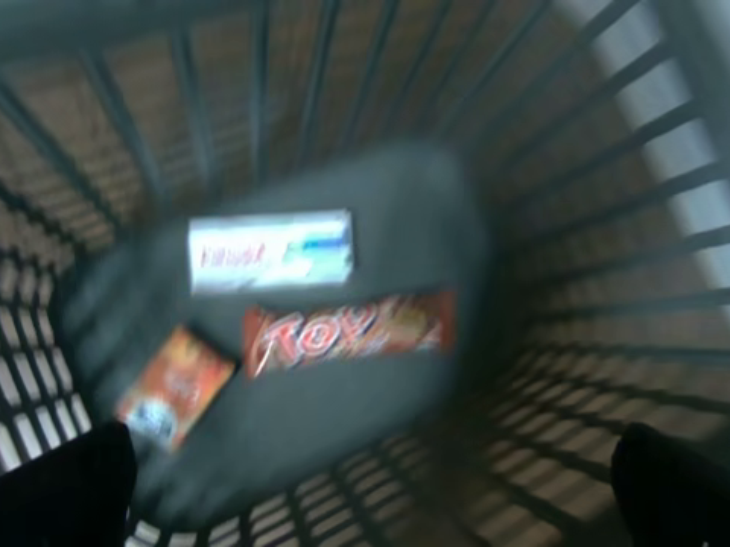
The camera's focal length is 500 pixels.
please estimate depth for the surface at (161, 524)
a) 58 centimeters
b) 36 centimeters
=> b) 36 centimeters
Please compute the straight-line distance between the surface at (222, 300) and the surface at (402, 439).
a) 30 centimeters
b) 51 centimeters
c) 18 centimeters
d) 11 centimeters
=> c) 18 centimeters
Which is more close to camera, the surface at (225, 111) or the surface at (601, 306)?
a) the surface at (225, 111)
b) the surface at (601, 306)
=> a) the surface at (225, 111)
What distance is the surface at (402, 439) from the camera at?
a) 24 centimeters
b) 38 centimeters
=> b) 38 centimeters
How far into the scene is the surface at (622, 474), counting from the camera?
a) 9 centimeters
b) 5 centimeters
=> a) 9 centimeters
